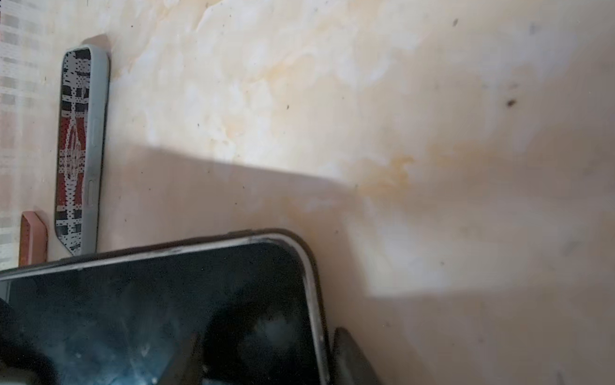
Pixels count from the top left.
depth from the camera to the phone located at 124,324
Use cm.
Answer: About 10.4 centimeters.
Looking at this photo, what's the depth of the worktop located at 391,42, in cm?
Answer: About 9.2 centimeters.
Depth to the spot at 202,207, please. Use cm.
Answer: About 14.3 centimeters.
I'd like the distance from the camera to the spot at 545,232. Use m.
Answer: About 0.076 meters.
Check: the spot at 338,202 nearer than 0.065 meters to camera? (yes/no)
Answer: No.
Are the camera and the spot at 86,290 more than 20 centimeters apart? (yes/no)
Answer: No.
